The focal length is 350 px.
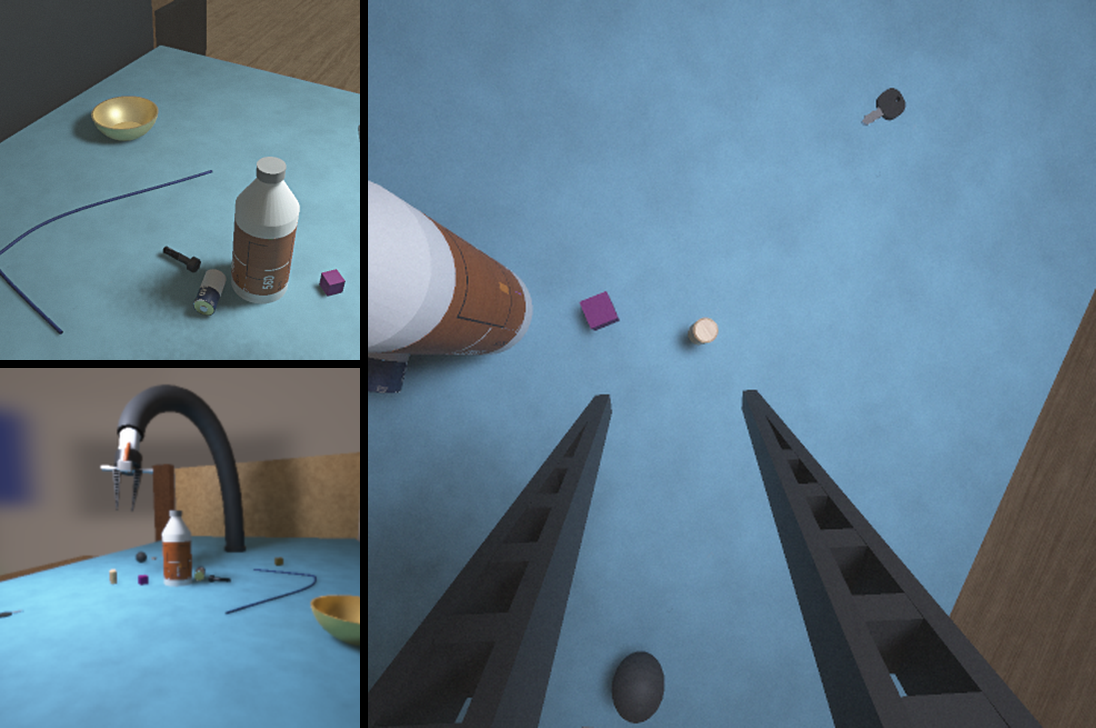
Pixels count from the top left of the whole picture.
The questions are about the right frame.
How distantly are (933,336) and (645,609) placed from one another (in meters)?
0.33

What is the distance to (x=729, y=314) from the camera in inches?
11.01

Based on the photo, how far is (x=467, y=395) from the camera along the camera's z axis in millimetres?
230

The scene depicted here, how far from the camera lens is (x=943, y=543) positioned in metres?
0.33

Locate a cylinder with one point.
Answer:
(703, 331)

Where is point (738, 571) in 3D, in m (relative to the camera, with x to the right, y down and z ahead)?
(0.001, 0.169, 0.284)

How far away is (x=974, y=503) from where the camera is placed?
0.34 m

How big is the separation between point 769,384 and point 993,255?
0.23 m

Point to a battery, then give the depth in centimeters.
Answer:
(380, 372), 19.6 centimeters

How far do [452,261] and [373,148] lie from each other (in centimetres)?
18.5

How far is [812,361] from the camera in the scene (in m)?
0.30

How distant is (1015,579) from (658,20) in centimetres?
198.3

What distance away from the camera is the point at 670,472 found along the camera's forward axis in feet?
0.88

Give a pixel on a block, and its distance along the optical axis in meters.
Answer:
(598, 311), 0.234 meters

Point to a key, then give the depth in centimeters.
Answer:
(885, 106), 30.8 centimeters

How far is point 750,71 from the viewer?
11.08 inches

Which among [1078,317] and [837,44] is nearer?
[837,44]

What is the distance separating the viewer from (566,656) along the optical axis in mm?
250

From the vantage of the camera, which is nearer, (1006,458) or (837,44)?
(837,44)

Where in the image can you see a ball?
[638, 687]

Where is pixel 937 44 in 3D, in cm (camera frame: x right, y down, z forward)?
(16.8, -27.1, 32.3)
